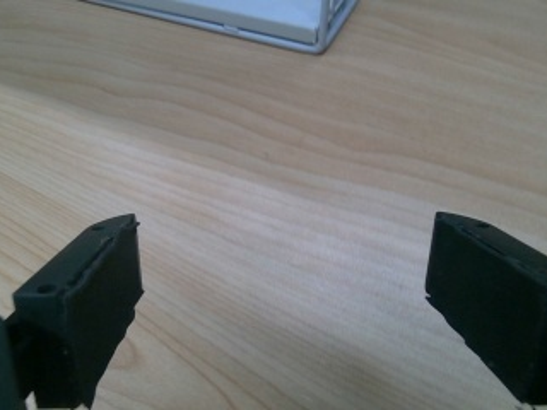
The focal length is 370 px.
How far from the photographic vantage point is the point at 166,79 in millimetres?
209

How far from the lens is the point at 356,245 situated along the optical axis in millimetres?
149

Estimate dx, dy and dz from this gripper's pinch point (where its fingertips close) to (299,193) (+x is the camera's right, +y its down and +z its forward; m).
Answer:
(0.009, -0.011, 0.051)

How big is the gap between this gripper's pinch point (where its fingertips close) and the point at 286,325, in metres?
0.04

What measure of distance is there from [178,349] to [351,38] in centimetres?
19.8

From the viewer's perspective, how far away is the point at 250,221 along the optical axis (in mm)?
156

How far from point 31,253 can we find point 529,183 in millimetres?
213

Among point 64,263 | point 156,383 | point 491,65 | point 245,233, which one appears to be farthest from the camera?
point 491,65

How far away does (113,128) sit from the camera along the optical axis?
0.616 feet

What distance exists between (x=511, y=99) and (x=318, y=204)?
0.12m

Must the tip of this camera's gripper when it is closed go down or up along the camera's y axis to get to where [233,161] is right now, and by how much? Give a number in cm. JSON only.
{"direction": "up", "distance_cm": 2.7}

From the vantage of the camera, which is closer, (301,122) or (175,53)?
(301,122)

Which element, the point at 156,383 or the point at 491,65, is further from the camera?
the point at 491,65

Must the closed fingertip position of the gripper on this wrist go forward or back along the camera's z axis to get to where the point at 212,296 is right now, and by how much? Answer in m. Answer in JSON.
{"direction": "forward", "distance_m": 0.025}

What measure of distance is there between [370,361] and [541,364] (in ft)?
0.21

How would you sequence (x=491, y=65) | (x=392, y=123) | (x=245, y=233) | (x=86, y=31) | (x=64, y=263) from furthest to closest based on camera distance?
(x=86, y=31), (x=491, y=65), (x=392, y=123), (x=245, y=233), (x=64, y=263)

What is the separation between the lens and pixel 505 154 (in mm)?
174

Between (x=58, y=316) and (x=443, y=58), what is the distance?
0.743 feet

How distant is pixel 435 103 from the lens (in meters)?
0.19

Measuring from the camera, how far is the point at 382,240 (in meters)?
0.15

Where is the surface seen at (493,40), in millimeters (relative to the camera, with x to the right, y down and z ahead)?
(127, -96, 223)

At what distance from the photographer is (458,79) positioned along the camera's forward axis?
8.05 inches

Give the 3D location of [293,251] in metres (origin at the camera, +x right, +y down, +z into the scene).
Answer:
(0.007, 0.019, 0.147)

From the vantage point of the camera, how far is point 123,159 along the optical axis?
0.576 ft

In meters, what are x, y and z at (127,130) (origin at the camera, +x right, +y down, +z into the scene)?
(-0.075, -0.038, 0.187)

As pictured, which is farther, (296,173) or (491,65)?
(491,65)

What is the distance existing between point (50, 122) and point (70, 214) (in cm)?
6.6
